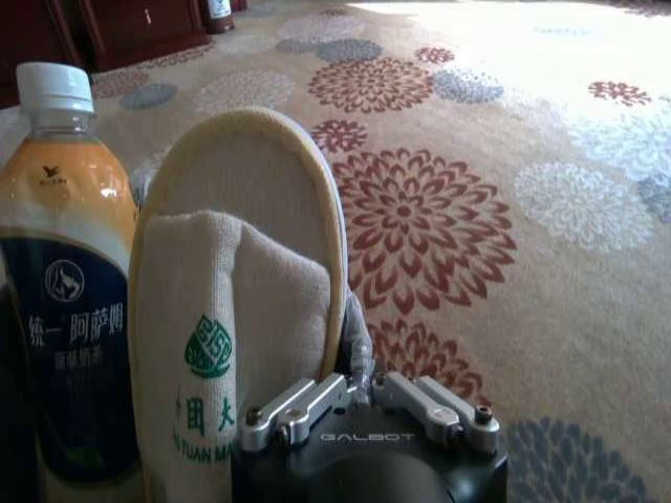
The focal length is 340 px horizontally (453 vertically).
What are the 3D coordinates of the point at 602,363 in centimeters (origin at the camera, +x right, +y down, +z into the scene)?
(48.4, 14.6, 62.7)

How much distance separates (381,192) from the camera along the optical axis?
0.996 m

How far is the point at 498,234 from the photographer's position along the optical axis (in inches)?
33.90

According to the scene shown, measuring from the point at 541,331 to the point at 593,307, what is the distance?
0.135m

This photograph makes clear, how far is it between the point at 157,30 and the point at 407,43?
137.5 centimetres

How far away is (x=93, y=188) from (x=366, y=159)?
990mm

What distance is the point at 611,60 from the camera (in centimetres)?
160.6

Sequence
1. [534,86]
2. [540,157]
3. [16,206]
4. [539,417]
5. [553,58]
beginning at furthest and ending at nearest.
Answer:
[553,58] → [534,86] → [540,157] → [539,417] → [16,206]

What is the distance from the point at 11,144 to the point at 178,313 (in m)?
1.643

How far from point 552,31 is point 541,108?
906 mm

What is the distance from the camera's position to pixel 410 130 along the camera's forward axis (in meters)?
1.231

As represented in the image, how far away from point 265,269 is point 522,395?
0.601m

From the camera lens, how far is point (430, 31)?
2005 mm

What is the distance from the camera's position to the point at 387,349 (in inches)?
26.10

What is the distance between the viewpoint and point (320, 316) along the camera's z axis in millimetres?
151

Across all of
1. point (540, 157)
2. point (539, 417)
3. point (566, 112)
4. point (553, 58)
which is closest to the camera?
point (539, 417)

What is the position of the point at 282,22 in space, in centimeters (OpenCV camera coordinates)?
(-38.5, -118.1, 227.8)

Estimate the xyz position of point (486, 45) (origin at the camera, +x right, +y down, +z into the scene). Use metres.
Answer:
(0.783, -0.847, 1.812)

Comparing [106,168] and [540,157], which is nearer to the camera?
[106,168]

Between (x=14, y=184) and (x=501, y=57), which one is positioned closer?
(x=14, y=184)

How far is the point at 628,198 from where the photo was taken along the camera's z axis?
3.059 feet

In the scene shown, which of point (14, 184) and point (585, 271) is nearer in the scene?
point (14, 184)

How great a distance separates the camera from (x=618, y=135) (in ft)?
3.778
